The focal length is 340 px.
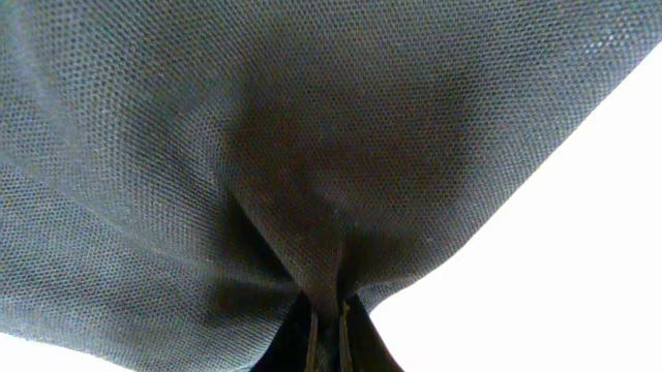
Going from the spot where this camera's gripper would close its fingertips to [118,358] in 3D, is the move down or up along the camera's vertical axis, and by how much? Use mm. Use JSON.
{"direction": "down", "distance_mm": 17}

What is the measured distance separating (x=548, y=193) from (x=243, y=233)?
7.3 centimetres

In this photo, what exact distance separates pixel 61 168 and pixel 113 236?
20 millimetres

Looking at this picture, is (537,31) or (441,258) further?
(441,258)

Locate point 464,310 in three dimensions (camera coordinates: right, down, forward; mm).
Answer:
(37, 35, 94)

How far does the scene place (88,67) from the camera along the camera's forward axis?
6.1cm

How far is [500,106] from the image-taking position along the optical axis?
0.07 meters

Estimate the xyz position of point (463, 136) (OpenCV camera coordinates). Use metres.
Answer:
(0.027, -0.010, 0.069)

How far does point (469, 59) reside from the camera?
6.4 centimetres

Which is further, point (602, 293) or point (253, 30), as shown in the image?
point (602, 293)

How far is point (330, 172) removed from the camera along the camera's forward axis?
75 millimetres

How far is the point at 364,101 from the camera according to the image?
2.67 inches

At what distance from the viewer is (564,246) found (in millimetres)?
84

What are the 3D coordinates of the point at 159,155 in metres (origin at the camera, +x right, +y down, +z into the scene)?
(-0.036, -0.007, 0.071)

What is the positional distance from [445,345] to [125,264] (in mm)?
92

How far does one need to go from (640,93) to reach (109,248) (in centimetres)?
12.6

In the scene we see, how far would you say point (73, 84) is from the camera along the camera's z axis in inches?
2.45

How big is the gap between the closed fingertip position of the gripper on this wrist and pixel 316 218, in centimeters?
3.0

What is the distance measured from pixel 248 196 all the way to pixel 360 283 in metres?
0.04

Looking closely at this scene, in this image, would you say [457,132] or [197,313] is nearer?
[457,132]

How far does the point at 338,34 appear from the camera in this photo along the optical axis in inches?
2.42

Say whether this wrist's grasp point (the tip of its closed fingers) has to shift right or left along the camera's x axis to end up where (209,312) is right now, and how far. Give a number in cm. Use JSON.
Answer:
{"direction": "left", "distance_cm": 3.3}

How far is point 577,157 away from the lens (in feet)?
0.24

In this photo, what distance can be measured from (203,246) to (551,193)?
8.3cm

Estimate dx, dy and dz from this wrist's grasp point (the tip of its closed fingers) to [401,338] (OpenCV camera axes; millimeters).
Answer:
(22, 11, 3)
